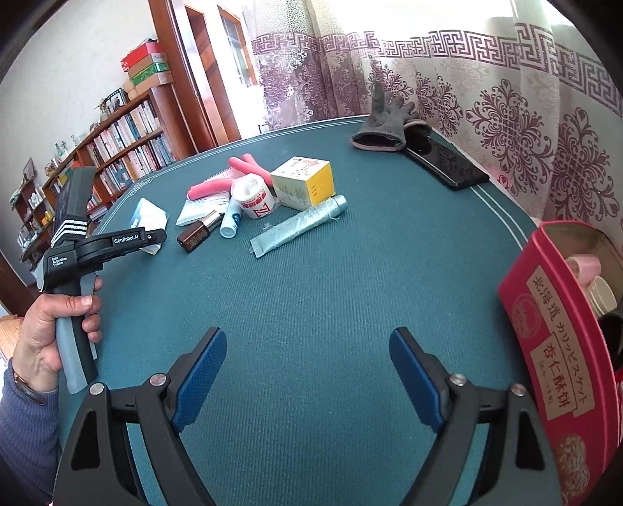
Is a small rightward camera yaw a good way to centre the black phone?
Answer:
yes
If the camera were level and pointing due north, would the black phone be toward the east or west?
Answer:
east
